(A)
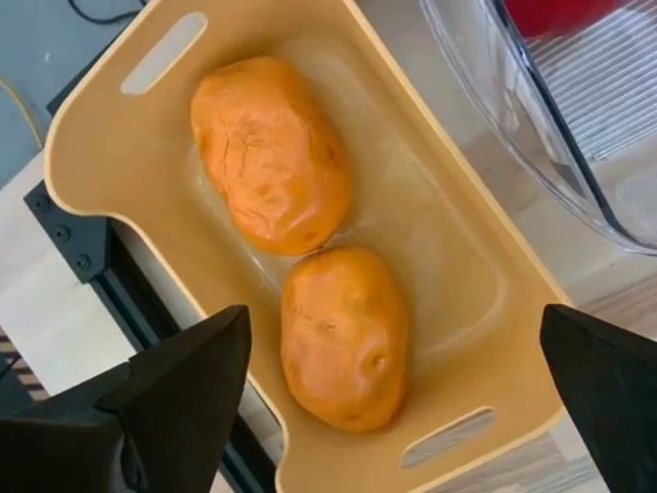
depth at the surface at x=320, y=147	19 cm
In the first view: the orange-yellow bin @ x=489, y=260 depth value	22 cm
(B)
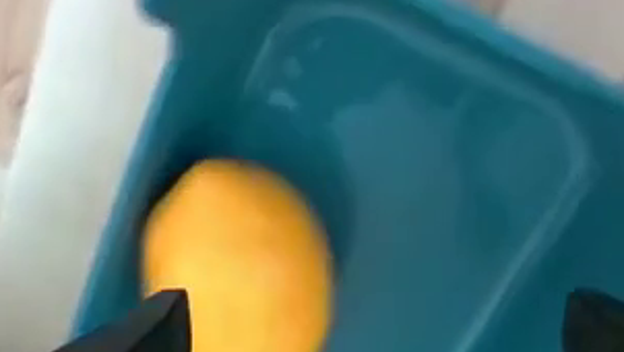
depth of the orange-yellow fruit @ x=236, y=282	19 cm
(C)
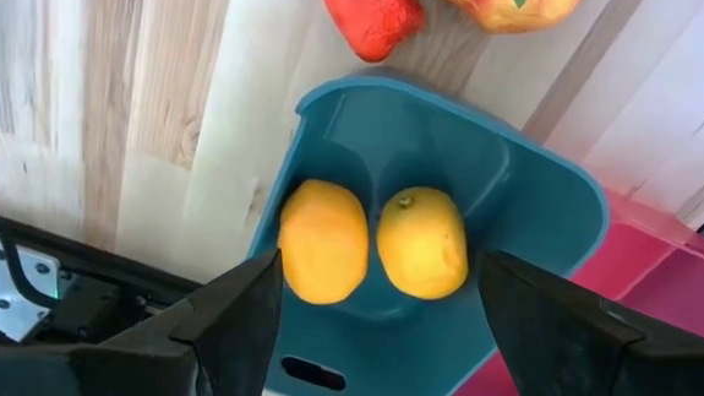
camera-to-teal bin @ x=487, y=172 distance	25 cm
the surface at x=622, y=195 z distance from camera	25 cm
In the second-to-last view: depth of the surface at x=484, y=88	21 cm
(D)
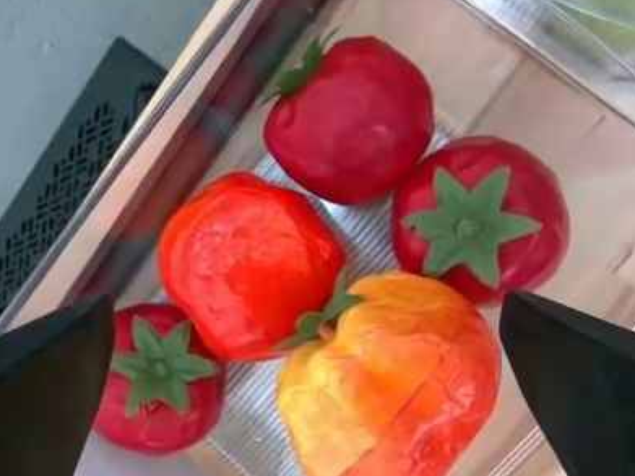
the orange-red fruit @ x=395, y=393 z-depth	16 cm
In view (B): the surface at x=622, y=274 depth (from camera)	18 cm
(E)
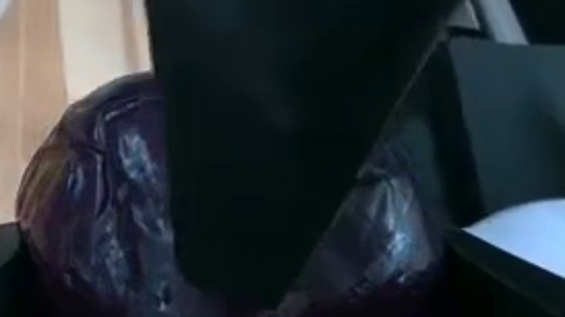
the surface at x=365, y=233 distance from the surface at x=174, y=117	3 cm
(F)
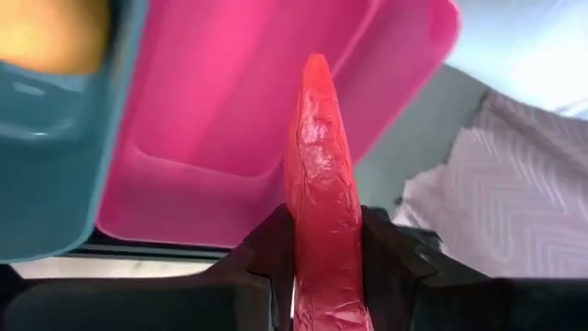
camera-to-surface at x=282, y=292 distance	7 cm
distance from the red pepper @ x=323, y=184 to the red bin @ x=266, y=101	14 cm
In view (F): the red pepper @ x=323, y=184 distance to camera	9 cm
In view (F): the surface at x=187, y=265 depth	33 cm
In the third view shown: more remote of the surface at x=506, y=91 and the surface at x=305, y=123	The surface at x=506, y=91
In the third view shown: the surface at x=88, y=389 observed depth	4 cm
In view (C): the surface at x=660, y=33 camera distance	21 cm
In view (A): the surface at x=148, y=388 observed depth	7 cm
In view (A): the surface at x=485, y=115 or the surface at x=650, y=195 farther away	The surface at x=650, y=195
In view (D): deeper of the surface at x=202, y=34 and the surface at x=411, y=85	The surface at x=202, y=34
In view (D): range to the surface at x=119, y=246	26 cm
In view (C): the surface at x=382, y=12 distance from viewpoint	18 cm
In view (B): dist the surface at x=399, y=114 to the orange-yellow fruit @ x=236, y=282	8 cm
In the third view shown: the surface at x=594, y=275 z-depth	29 cm
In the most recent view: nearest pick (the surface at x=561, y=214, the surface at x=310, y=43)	The surface at x=310, y=43
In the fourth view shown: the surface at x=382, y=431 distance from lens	16 cm
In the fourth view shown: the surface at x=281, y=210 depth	21 cm
